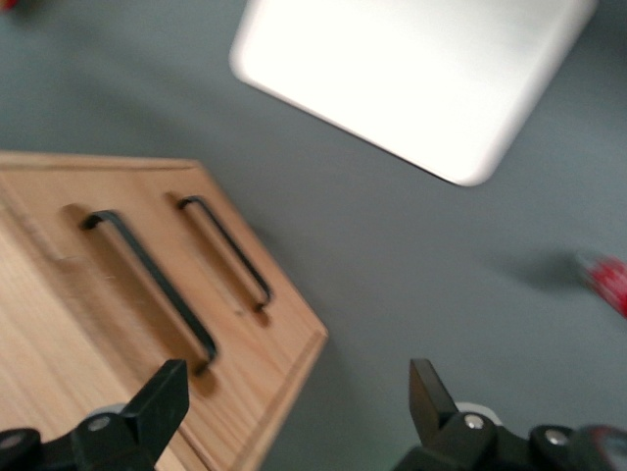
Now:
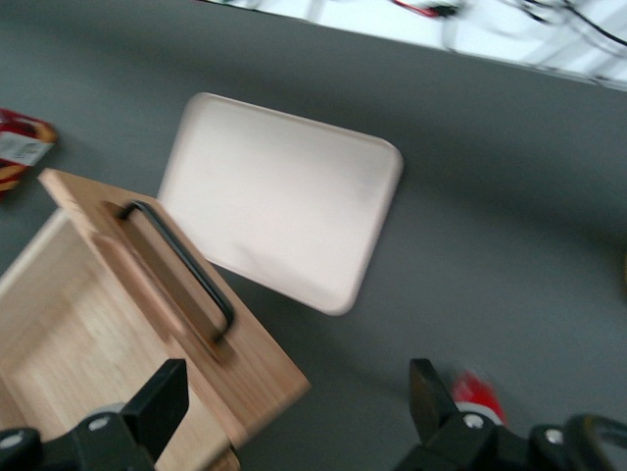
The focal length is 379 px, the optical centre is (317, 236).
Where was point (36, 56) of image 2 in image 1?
out of view
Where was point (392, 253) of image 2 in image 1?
[544, 120]
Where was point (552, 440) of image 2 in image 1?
on the gripper
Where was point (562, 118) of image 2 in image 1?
out of view
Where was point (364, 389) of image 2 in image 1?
[480, 266]
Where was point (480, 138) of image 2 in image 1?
out of view
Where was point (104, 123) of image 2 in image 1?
out of view
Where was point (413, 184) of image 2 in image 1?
[594, 34]
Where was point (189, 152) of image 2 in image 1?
out of view
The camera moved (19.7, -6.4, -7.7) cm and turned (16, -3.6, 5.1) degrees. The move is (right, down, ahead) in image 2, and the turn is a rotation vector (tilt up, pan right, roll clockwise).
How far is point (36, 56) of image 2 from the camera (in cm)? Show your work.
Match in image 1: out of view, so can't triangulate
Depth ≈ 76.8 cm
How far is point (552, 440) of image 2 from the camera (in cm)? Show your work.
Match in image 1: it moves with the camera, so can't triangulate
Depth ≈ 8.7 cm
